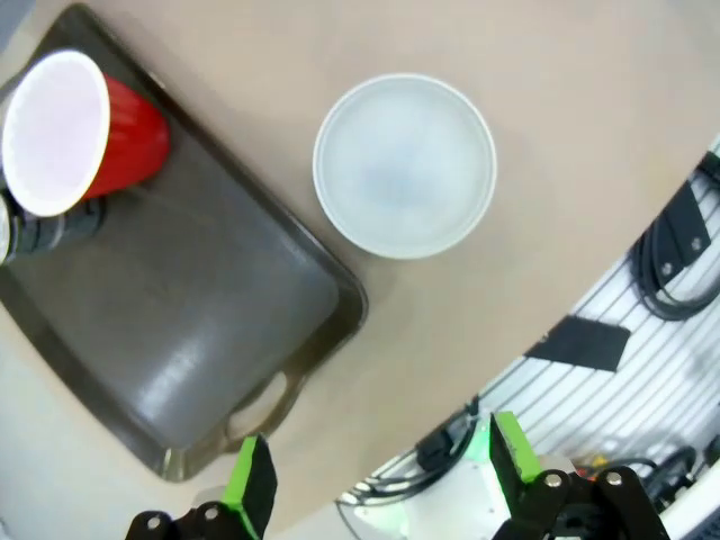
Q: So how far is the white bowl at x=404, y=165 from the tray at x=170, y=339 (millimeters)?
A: About 238 millimeters.
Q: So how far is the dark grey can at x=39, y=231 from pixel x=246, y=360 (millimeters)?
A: About 195 millimeters.
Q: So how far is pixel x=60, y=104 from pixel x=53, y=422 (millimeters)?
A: About 390 millimeters.
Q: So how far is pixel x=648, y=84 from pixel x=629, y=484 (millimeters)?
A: About 324 millimeters.
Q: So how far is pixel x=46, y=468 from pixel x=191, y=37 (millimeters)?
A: About 558 millimeters.
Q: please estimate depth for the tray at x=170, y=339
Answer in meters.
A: About 0.32 meters.
